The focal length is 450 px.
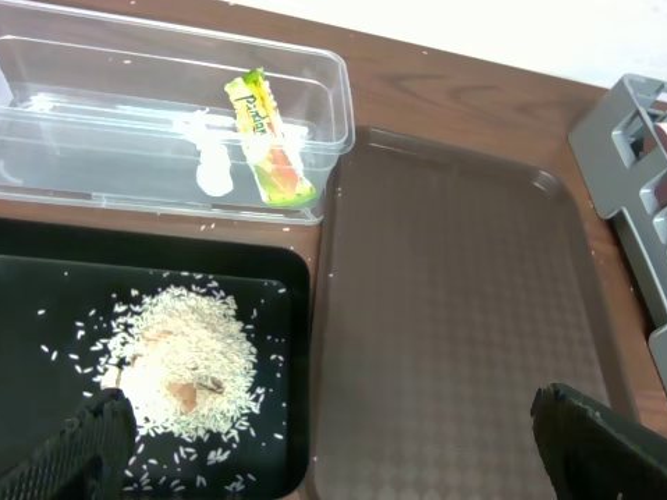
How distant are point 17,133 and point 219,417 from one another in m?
0.26

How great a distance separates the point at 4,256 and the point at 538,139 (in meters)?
0.61

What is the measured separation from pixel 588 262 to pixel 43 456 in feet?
1.78

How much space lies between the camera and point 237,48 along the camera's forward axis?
422 mm

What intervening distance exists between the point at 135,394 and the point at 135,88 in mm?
301

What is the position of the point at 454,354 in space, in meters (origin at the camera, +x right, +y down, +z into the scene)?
(0.108, 0.093, 0.404)

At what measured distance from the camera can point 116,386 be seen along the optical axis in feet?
1.06

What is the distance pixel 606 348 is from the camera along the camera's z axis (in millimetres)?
447

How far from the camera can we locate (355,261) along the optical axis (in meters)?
0.43

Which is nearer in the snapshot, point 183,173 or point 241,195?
point 183,173

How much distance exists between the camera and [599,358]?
44.0 centimetres

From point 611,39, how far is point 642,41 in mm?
46

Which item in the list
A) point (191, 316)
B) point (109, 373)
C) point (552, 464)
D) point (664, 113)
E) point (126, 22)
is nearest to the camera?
point (552, 464)

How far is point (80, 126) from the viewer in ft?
1.09

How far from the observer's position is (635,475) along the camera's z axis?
2.47 inches

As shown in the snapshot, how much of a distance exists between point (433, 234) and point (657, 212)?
244 millimetres

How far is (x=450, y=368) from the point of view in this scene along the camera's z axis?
0.40m

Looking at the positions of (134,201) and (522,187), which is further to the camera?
(522,187)

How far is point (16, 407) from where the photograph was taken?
0.991 feet

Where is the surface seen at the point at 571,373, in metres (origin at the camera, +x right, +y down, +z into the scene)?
(0.223, 0.116, 0.423)

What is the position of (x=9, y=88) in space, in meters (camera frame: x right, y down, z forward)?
(-0.306, -0.152, 0.420)

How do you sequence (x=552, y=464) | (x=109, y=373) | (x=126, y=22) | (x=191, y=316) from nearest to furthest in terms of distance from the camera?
(x=552, y=464) → (x=109, y=373) → (x=191, y=316) → (x=126, y=22)
